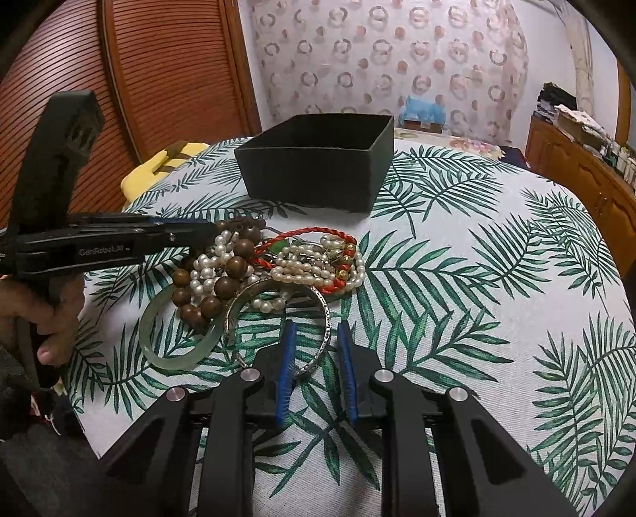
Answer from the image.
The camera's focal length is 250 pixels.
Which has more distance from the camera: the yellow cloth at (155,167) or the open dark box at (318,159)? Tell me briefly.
Probably the yellow cloth.
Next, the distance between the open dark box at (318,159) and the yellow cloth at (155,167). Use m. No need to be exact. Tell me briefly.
Around 0.67 m.
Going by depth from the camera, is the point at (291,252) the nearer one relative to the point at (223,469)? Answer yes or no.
No
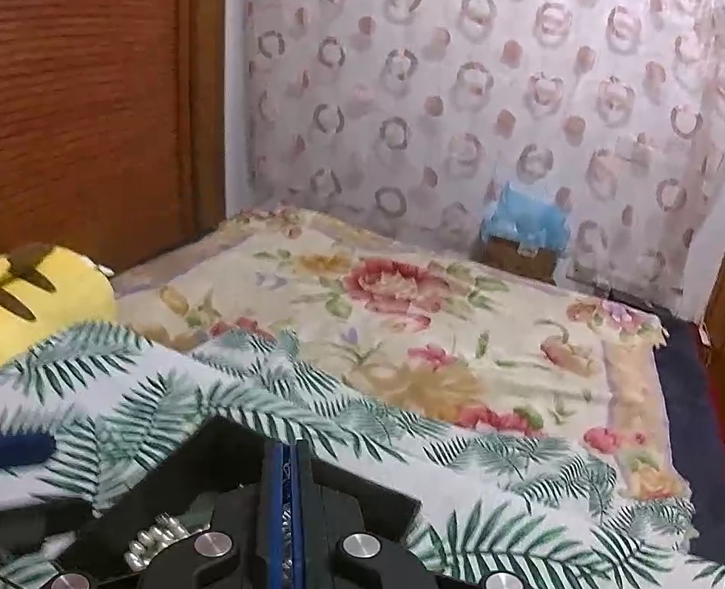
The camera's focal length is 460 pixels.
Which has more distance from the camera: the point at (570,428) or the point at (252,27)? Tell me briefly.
Probably the point at (252,27).
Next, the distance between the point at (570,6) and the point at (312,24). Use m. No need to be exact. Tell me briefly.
Around 1.16 m.
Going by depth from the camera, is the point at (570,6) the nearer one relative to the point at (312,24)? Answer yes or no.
Yes
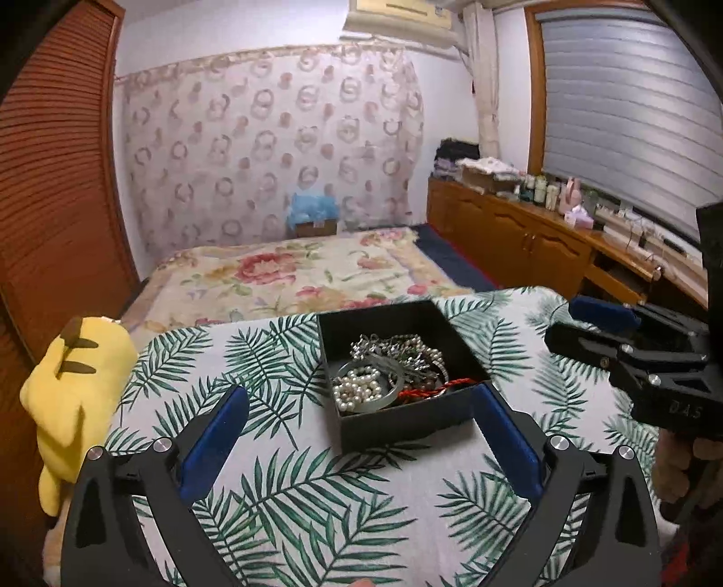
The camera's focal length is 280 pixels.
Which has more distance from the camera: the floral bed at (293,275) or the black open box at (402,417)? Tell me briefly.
Probably the floral bed.
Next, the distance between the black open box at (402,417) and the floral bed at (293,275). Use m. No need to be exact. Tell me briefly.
Around 0.97 m.
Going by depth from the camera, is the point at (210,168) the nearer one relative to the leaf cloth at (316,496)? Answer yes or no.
No
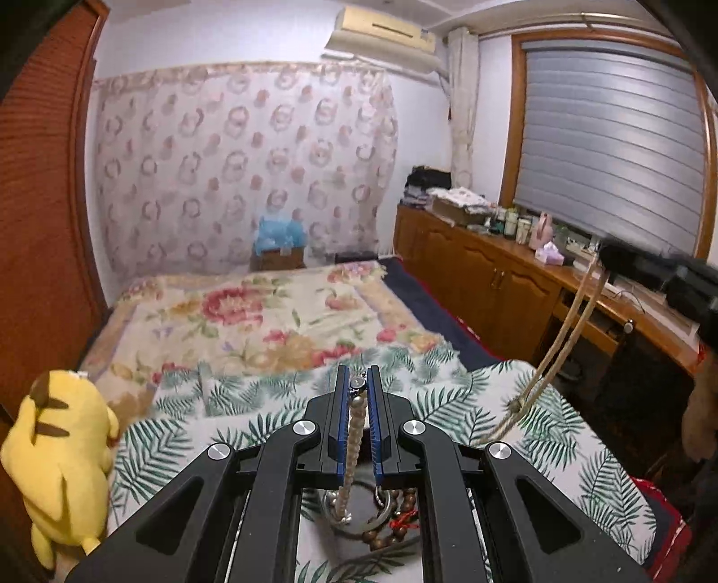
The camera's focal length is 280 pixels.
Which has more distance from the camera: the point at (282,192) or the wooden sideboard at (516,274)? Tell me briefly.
Probably the point at (282,192).
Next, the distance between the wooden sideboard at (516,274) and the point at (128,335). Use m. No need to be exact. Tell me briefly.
Around 1.79 m.
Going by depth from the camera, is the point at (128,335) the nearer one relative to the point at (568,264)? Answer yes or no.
Yes
